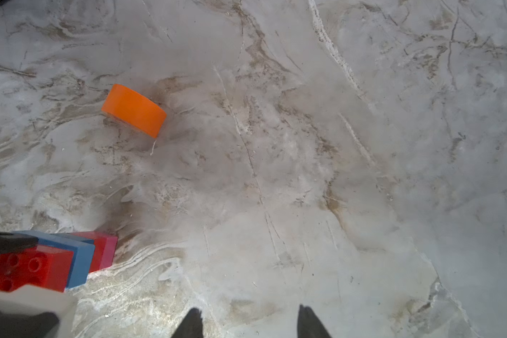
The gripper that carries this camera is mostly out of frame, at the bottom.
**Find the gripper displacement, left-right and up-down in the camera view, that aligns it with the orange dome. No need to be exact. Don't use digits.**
left by one hundred twenty-eight millimetres, then up by thirty-six millimetres

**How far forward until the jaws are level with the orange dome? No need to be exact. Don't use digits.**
two hundred millimetres

